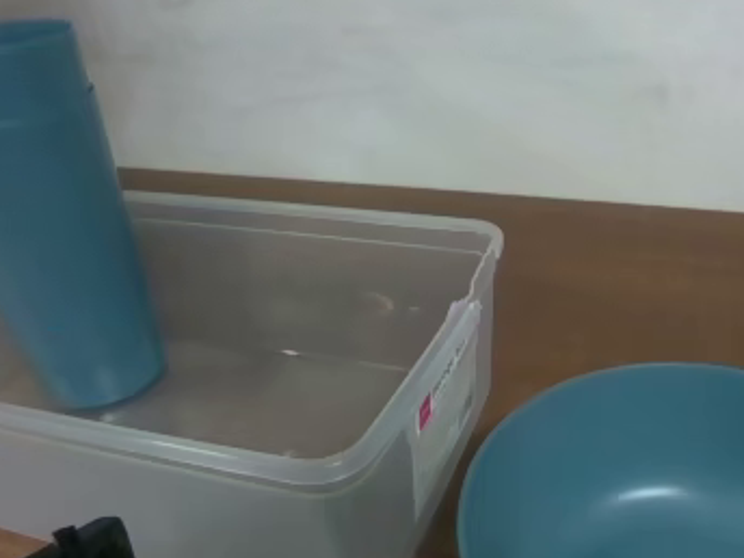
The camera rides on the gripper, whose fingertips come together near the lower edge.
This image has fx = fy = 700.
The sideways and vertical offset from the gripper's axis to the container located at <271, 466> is 66 millimetres left and 71 millimetres down.
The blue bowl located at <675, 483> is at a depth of 312 millimetres.
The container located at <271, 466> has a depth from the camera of 225 millimetres.
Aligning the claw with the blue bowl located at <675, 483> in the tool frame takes 89 millimetres right and 134 millimetres down.
